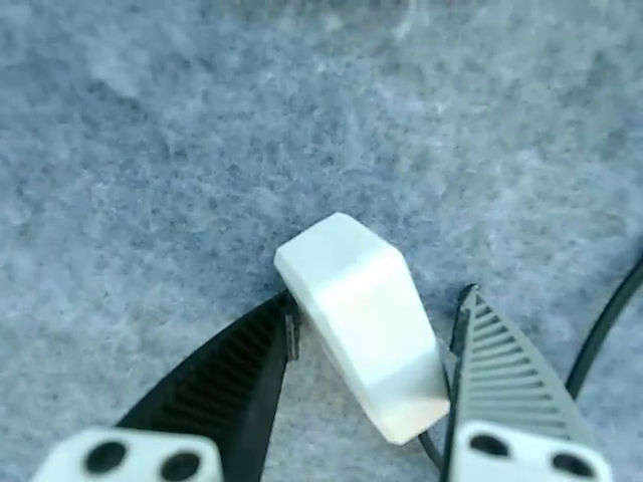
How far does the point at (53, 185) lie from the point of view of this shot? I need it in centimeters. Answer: around 10.6 cm
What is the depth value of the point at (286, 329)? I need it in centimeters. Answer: around 11.6 cm
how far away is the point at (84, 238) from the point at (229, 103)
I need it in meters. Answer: around 0.048 m
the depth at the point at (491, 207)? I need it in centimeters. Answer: around 11.5 cm
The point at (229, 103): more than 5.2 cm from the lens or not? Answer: yes
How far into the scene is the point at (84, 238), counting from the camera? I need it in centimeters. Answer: around 11.0 cm
